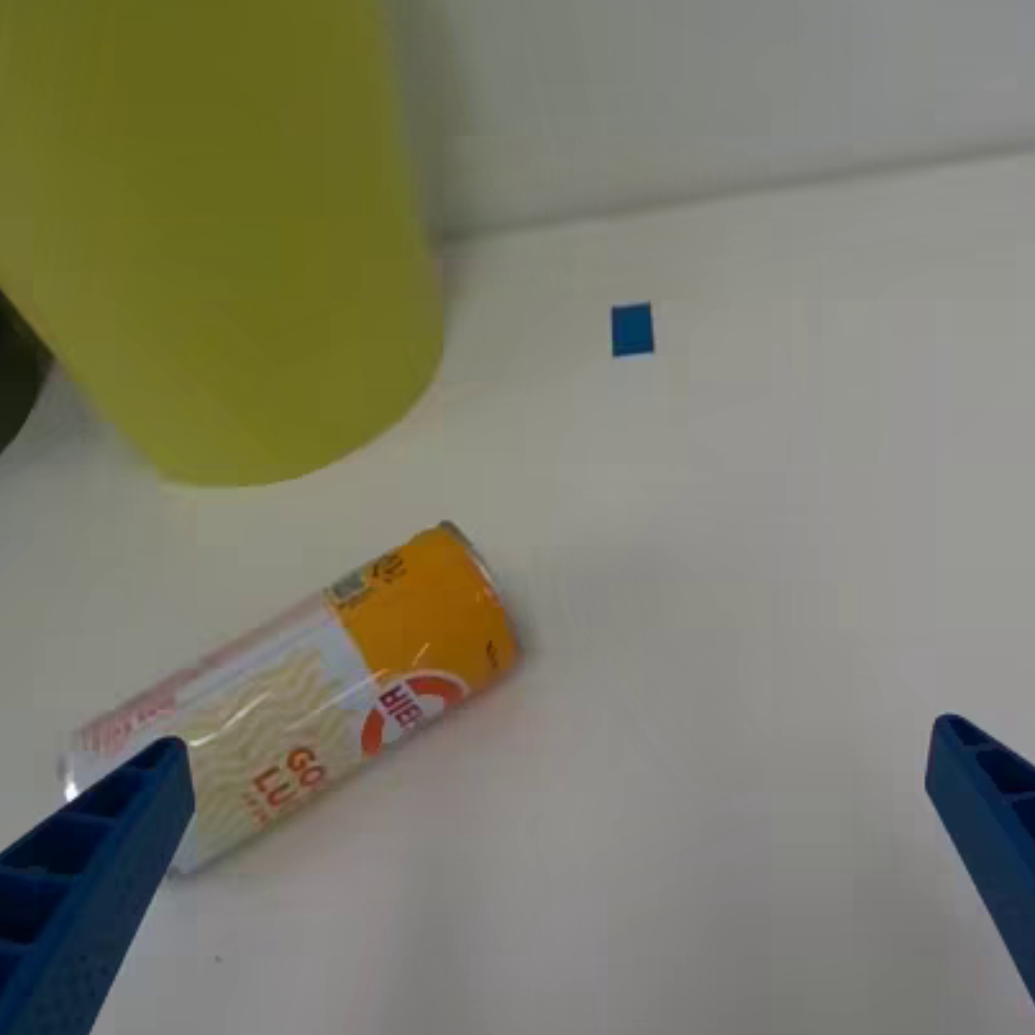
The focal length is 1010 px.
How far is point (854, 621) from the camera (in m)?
0.331
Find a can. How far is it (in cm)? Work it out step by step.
Pixel: (260, 728)
Edge pixels: (248, 633), (334, 782)
Apparent size = √((334 - 248)² + (782 - 633)²) = 172 px
Physical size ≈ 5.1 cm
Depth = focal length · physical size / apparent size = 1010 · 5.1 / 172 = 29.9 cm
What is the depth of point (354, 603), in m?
0.301
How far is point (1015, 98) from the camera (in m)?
0.510
